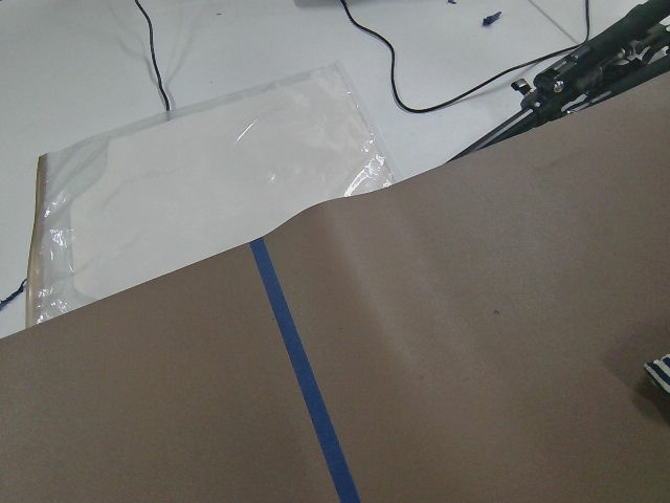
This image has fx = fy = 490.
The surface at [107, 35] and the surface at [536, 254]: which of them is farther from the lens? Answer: the surface at [107, 35]
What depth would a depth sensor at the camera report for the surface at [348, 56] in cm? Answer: about 59.5cm
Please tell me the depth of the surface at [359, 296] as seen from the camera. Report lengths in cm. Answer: about 31.1cm
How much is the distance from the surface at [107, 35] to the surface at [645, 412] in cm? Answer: about 75.2cm
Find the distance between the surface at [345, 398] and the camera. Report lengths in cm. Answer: about 28.0cm
